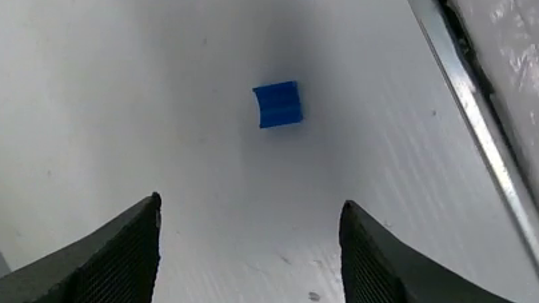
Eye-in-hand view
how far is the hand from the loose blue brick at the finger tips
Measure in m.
My estimate: 0.063 m.
